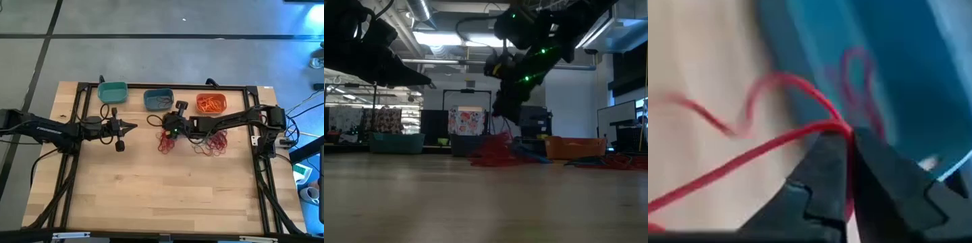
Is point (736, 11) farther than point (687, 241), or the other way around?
point (736, 11)

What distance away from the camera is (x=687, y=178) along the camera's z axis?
0.612 feet

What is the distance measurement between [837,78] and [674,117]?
114 mm

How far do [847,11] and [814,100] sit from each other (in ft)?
0.312

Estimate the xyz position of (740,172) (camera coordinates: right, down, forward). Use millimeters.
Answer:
(-35, 25, 205)

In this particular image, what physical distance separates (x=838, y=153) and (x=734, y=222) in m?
0.124

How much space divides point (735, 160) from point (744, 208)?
0.024 meters

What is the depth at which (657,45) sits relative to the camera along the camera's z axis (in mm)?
189

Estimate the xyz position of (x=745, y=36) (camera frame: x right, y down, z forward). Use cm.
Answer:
(-3.7, -4.9, 22.6)

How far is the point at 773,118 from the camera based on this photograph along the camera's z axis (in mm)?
227

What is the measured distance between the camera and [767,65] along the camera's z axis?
23.2 centimetres

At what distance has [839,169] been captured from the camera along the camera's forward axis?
80 mm

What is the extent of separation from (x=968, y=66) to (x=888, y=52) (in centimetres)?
221.2

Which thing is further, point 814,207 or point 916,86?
point 916,86

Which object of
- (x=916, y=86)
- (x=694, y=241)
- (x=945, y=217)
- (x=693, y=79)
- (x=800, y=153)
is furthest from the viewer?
(x=916, y=86)

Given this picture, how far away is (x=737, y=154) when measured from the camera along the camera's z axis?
0.207m

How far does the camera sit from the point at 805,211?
2.53 inches

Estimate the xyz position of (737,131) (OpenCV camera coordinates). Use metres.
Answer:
(-0.037, 0.005, 0.210)

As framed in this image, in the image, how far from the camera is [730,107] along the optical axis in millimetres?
210

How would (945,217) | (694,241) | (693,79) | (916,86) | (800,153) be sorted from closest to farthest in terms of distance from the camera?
(694,241) < (945,217) < (693,79) < (800,153) < (916,86)

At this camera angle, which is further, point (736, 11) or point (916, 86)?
point (916, 86)

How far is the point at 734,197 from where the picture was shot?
0.200 m

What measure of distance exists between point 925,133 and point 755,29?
5.42 inches
